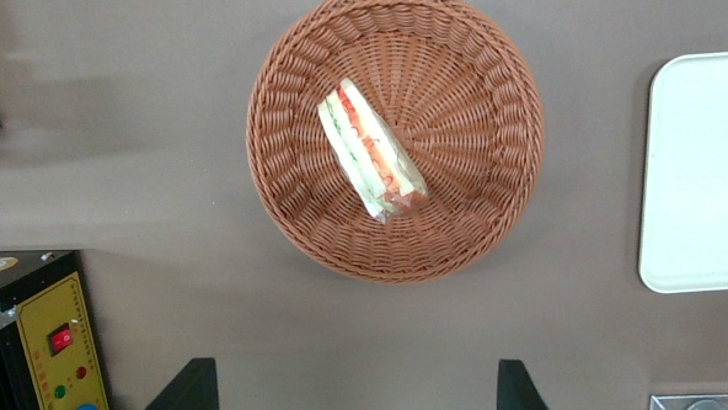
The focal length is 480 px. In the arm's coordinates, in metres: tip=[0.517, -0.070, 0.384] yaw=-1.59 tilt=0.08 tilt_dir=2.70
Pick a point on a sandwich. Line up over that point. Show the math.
Sandwich: pixel (370, 150)
Where the gripper would land: (390, 204)
Error right in the image ≈ -0.018 m
Error up in the image ≈ 0.044 m
Image right, in the arm's axes = (cos(yaw), sin(yaw)) = (cos(-1.59), sin(-1.59)) = (-0.019, -1.000)
Image up, in the arm's axes = (-sin(yaw), cos(yaw)) = (1.000, -0.019)
Move = error right × image right + error up × image up = -0.018 × (-0.019, -1.000) + 0.044 × (1.000, -0.019) = (0.044, 0.017) m
Goal = tip + move = (0.517, -0.070) + (0.044, 0.017) = (0.561, -0.053) m
Distance to move = √(0.044² + 0.017²) = 0.047 m
Already lined up (within 0.02 m)? 0.047 ≥ 0.02, so no
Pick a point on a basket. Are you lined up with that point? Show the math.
Basket: pixel (478, 84)
Where the gripper would land: (390, 204)
Error right in the image ≈ 0.089 m
Error up in the image ≈ 0.103 m
Image right, in the arm's axes = (cos(yaw), sin(yaw)) = (cos(-1.59), sin(-1.59)) = (-0.019, -1.000)
Image up, in the arm's axes = (-sin(yaw), cos(yaw)) = (1.000, -0.019)
Move = error right × image right + error up × image up = 0.089 × (-0.019, -1.000) + 0.103 × (1.000, -0.019) = (0.101, -0.091) m
Goal = tip + move = (0.517, -0.070) + (0.101, -0.091) = (0.618, -0.161) m
Distance to move = √(0.101² + (-0.091)²) = 0.136 m
Lined up (within 0.02 m)? 0.136 ≥ 0.02, so no
